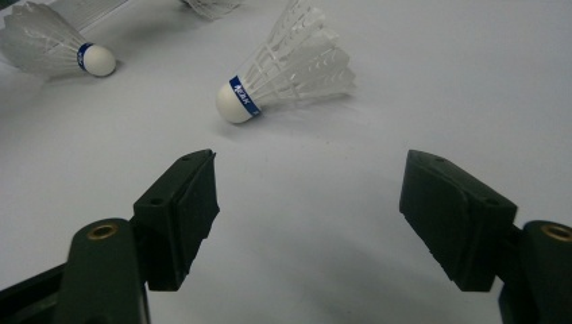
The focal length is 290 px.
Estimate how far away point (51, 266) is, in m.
0.146
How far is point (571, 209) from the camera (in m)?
0.118
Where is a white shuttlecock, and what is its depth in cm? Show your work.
Location: (45, 46)
Endpoints: (37, 73), (71, 27)
Apparent span = √((71 - 37)² + (73 - 27)²) = 57 px
True span ≈ 5.2 cm
Depth = focal length × true span / apparent span = 290 × 5.2 / 57 = 26.5 cm
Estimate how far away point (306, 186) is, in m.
0.149
